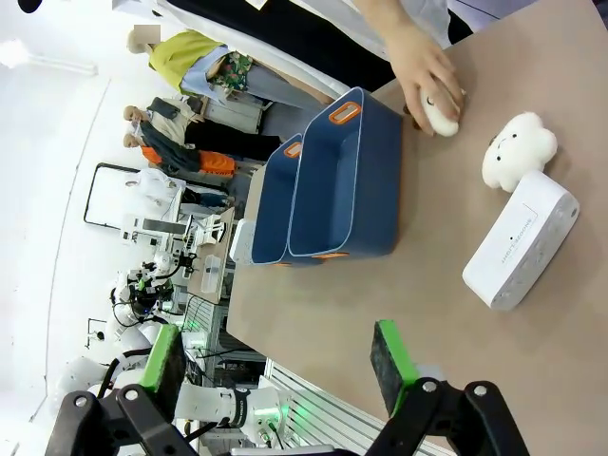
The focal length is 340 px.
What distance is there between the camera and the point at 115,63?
3.214m

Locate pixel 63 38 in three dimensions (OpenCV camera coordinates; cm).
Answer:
(-271.7, -220.8, 271.8)

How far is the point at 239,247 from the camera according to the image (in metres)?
1.050

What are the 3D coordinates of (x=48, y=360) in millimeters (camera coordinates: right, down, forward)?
(-2700, 1329, 2742)

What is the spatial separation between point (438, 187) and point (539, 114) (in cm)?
19.2

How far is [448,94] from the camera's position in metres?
0.440

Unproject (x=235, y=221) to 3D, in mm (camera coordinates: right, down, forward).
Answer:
(-415, -77, 2027)

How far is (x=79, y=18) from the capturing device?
98.88 inches

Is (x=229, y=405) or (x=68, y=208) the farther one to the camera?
(x=68, y=208)

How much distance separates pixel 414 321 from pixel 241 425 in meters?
0.740

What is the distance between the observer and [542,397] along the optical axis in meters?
0.265

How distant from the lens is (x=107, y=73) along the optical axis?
3.372 m

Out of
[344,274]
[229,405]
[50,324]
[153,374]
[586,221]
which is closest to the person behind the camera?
[153,374]

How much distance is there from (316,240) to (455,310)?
1.024 feet

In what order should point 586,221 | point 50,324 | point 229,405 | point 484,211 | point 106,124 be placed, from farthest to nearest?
point 106,124
point 50,324
point 229,405
point 484,211
point 586,221

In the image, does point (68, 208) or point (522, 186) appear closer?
point (522, 186)

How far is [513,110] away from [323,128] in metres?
0.388

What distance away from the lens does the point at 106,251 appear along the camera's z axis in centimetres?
323.0

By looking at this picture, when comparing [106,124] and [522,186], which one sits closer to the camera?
[522,186]

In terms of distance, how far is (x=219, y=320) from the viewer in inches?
81.23

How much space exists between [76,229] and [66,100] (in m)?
1.556

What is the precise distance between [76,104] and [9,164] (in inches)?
41.37

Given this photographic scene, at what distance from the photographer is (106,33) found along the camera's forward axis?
9.158ft
